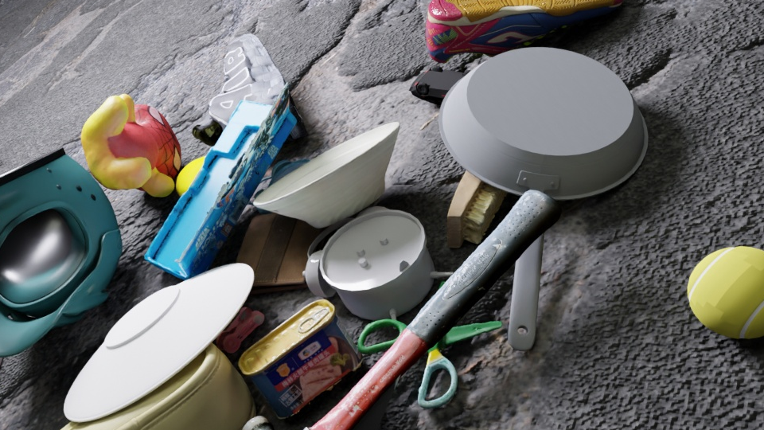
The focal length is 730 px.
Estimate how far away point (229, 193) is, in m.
0.836
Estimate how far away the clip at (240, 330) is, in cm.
76.1
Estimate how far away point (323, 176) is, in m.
0.754
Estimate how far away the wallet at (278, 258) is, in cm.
82.7
